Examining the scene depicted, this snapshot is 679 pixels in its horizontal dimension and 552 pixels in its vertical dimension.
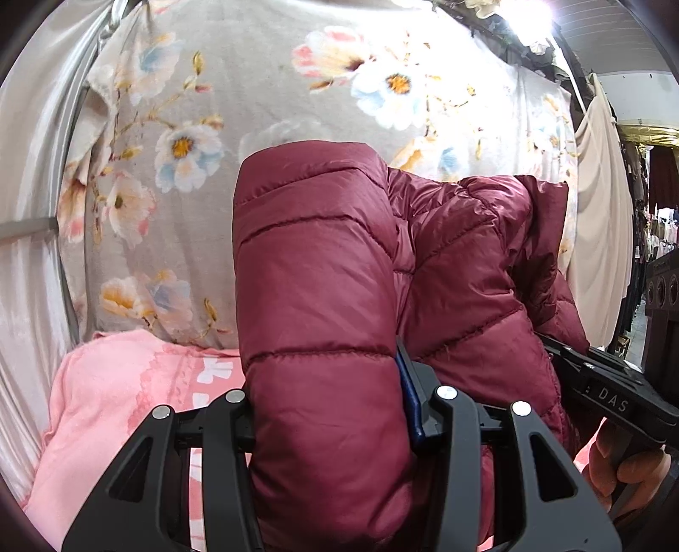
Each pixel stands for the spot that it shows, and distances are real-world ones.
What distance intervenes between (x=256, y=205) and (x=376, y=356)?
0.263 feet

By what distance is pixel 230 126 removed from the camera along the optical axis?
44.8 centimetres

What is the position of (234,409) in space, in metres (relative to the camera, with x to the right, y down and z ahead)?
(-0.032, 0.041, 0.067)

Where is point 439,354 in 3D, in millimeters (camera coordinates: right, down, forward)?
(48, 38, 115)

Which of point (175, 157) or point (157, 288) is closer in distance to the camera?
point (175, 157)

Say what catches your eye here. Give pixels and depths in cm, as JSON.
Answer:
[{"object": "big gray flower sheet", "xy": [263, 85], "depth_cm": 43.3}]

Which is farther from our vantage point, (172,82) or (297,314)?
(172,82)

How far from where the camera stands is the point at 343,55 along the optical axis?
0.45 m

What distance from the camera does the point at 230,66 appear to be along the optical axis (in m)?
0.40

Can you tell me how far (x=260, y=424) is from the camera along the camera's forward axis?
6.5cm

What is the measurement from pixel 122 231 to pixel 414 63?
2.803 feet

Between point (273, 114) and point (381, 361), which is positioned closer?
point (381, 361)

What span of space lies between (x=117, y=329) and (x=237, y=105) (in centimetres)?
65.5

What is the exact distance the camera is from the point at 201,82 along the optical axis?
0.39 metres

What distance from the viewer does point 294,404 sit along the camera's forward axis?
0.209ft

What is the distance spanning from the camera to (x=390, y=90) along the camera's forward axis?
51.0 centimetres

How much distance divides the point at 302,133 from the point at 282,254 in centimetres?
50.0

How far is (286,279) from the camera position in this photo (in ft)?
0.28
